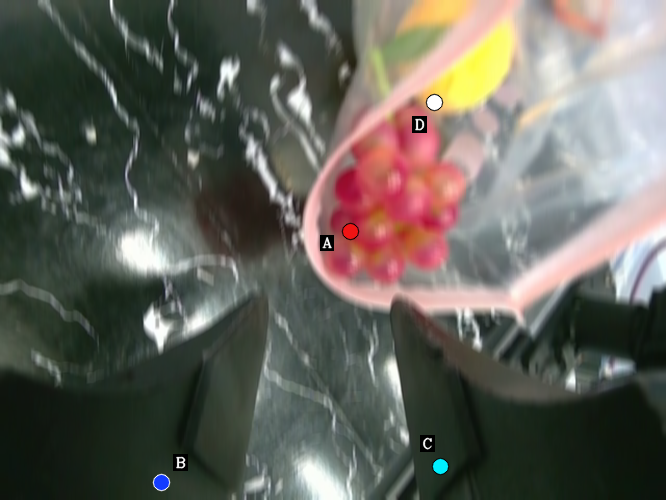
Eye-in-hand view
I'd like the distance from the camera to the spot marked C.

8.1 centimetres.

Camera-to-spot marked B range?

6.3 centimetres.

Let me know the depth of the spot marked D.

27.2 centimetres.

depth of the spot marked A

16.2 centimetres.

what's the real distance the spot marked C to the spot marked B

5.2 centimetres.

